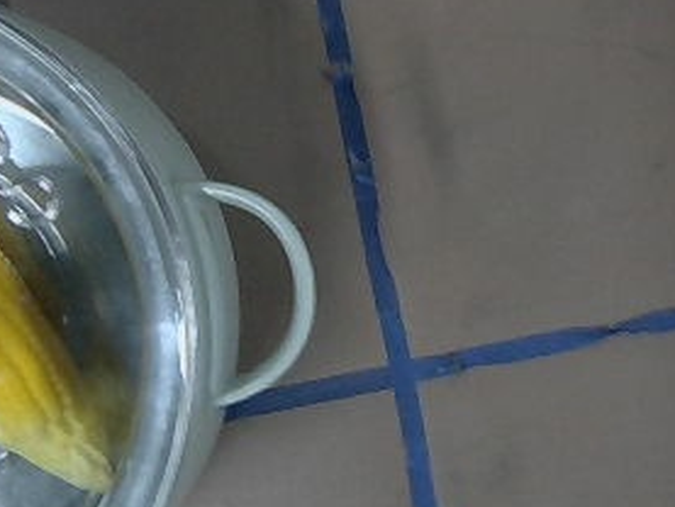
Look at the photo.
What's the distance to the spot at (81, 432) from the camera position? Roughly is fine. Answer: Estimated at 16 in.
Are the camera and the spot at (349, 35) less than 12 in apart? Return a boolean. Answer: False
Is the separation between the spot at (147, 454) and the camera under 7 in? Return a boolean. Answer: False
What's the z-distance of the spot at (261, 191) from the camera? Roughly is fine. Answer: Roughly 19 in from the viewpoint.
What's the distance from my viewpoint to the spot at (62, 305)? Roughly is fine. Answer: Maybe 17 in.
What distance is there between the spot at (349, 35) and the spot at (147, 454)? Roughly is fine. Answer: Straight line: 8 in.
